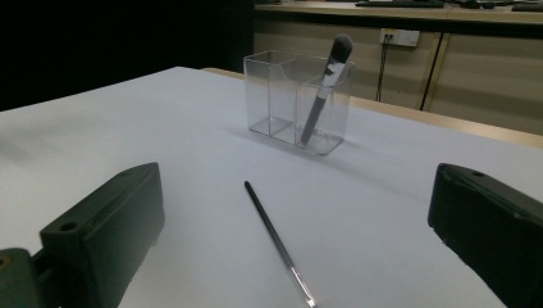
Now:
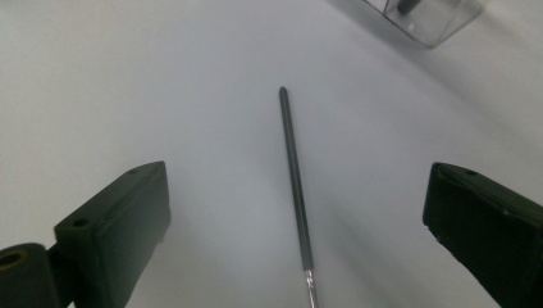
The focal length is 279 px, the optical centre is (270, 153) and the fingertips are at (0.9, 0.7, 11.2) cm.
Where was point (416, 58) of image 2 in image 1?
[319, 160]
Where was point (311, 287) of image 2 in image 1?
[298, 275]
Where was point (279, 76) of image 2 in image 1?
[243, 176]
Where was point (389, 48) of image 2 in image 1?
[303, 158]
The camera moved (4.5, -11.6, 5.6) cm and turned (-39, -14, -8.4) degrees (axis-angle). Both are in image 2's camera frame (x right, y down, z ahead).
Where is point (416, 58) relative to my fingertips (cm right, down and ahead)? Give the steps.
Same point in image 1: (319, 160)
Lens distortion: small
Corrected for the turn = (319, 160) rotated by (39, 14, 8.4) degrees = (436, -54)
Shift in y = -54 − 58 = -112 px
Pixels from centre = -54 − 153 = -207 px
Depth = (focal length × move down − pixels from centre × move ahead) ÷ shift = (279 × (-11.6) − (-207) × 5.6) ÷ (-112) = (-3236.4 − (-1159.2)) ÷ (-112) = -2077.2 ÷ (-112) = 18.5 cm
Right of the camera = (x − centre x) × depth ÷ focal length = (416 − 270) × 18.5 ÷ 279 = 9.7 cm
Down from the camera = (y − centre y) × depth ÷ focal length = (58 − 153) × 18.5 ÷ 279 = -6.3 cm
Offset = (right, down, depth) − fingertips = (9.7, -6.3, 18.5) − (0.9, 0.7, 11.2) = (8.8, -7.0, 7.3) cm
If I closed now, would that point be between the fingertips? no
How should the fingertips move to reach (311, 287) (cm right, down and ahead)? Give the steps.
Same point in image 1: (298, 275)
Lens distortion: small
Corrected for the turn = (298, 275) rotated by (39, 14, 8.4) degrees = (365, 85)
Shift in y = 85 − 287 = -202 px
Pixels from centre = 85 − 153 = -68 px
Depth = (focal length × move down − pixels from centre × move ahead) ÷ shift = (279 × (-11.6) − (-68) × 5.6) ÷ (-202) = (-3236.4 − (-380.8)) ÷ (-202) = -2855.6 ÷ (-202) = 14.1 cm
Right of the camera = (x − centre x) × depth ÷ focal length = (311 − 270) × 14.1 ÷ 279 = 2.1 cm
Down from the camera = (y − centre y) × depth ÷ focal length = (287 − 153) × 14.1 ÷ 279 = 6.8 cm
Offset = (right, down, depth) − fingertips = (2.1, 6.8, 14.1) − (0.9, 0.7, 11.2) = (1.2, 6.1, 2.9) cm
If I closed now, would that point be between the fingertips? no
